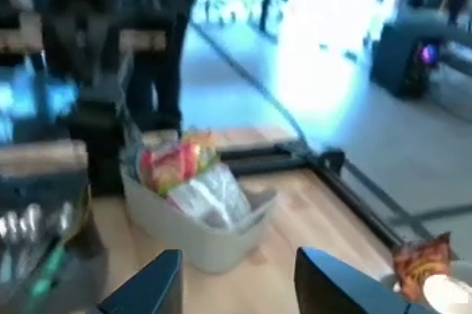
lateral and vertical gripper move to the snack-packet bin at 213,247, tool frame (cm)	0.2 to the left, then 19.1 down
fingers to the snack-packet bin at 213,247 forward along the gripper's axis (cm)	38.9
